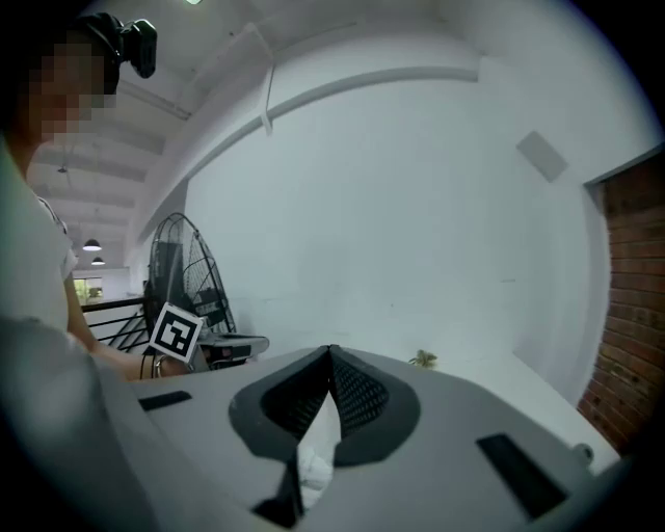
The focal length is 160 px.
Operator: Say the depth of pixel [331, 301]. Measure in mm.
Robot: 614 millimeters
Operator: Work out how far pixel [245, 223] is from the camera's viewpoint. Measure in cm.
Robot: 75.7 centimeters
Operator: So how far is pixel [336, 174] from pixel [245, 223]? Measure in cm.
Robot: 52.6 centimeters
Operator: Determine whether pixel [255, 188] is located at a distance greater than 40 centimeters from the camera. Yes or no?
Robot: yes
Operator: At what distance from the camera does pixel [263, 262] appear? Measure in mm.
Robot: 720 millimeters
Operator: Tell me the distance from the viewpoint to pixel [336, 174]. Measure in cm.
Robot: 59.3 centimeters
